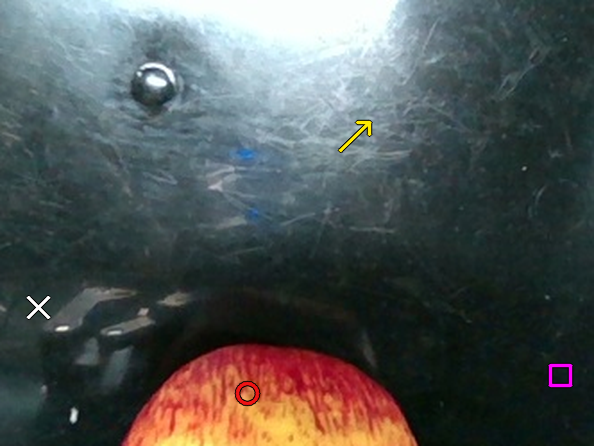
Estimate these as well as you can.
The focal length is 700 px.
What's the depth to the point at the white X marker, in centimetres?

Around 16.1 cm.

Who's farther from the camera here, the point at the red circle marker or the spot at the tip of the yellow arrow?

The spot at the tip of the yellow arrow.

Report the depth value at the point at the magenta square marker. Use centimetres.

Around 16.9 cm.

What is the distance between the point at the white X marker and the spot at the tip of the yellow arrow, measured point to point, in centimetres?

Around 8.7 cm.

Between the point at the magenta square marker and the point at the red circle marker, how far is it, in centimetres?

Around 8.8 cm.

